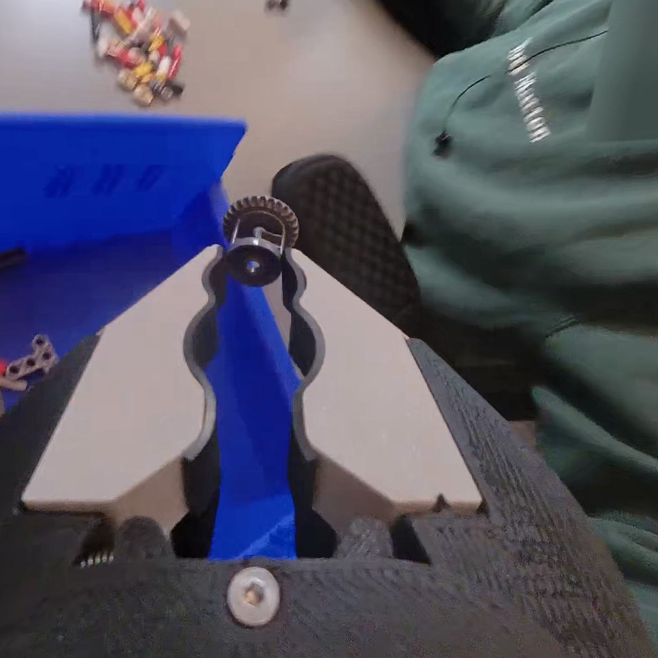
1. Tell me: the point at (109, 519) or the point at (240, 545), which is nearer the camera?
the point at (109, 519)
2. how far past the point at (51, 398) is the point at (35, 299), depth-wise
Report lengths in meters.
0.141m
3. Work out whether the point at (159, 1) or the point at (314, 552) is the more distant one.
the point at (159, 1)
